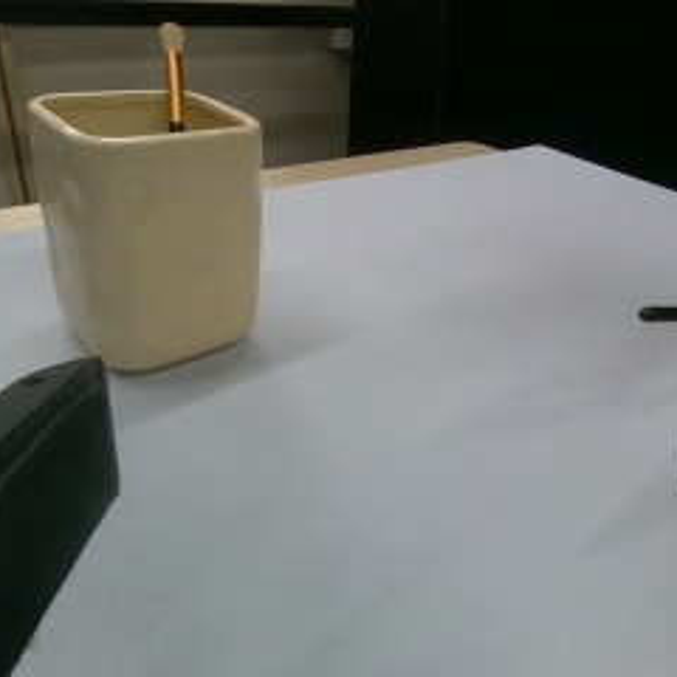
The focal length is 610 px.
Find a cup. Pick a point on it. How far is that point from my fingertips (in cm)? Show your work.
Where the fingertips would meet: at (392, 379), depth ≈ 11.4 cm
Cup: at (150, 190), depth ≈ 23.7 cm
Forward = object depth − fingertip depth = 23.7 − 11.4 = 12.3 cm
Right of the fingertips ≈ -8.3 cm
Down from the fingertips ≈ -6.5 cm
Straight-line distance = √(forward² + right² + down²) = √(12.3² + (-8.3)² + (-6.5)²) = 16.2 cm
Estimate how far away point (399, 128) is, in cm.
154.3
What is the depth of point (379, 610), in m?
0.195
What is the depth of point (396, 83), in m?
1.470
